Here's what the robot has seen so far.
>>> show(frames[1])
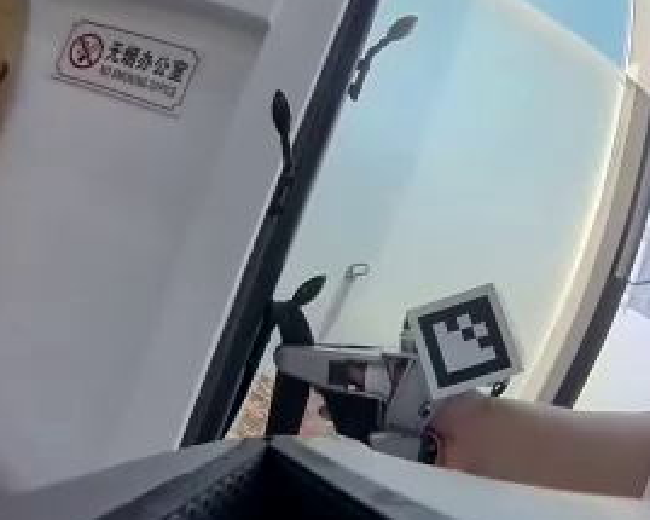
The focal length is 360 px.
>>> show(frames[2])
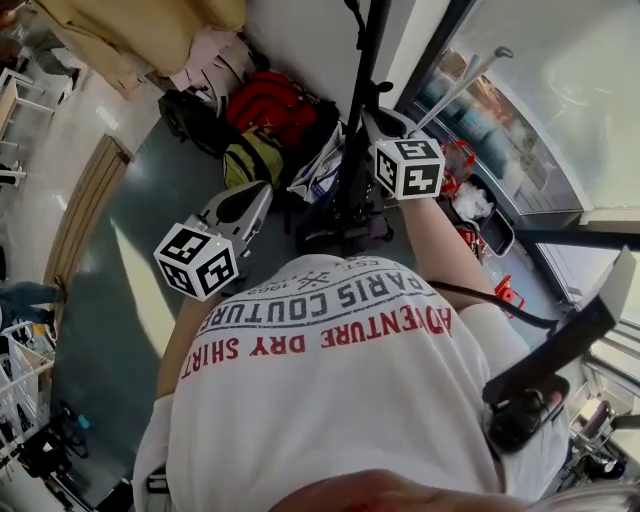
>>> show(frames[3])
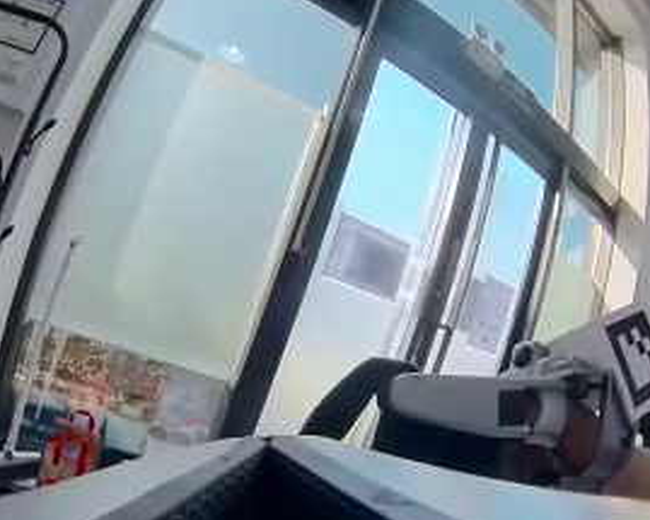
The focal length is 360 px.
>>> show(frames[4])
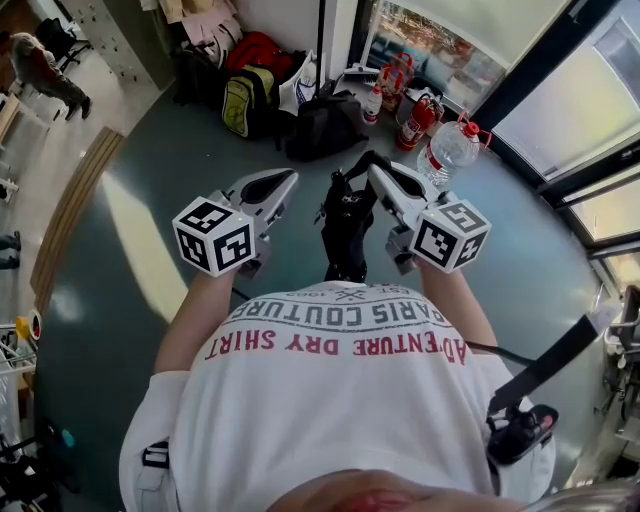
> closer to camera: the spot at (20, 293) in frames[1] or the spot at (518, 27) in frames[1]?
The spot at (20, 293) in frames[1].
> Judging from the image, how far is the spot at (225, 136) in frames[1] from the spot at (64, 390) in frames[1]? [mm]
Approx. 546 mm.
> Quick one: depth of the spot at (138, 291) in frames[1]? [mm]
Approx. 552 mm.
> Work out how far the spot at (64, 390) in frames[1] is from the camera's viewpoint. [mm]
Approx. 547 mm.
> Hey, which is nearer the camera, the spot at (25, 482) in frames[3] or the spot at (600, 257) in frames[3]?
The spot at (25, 482) in frames[3].
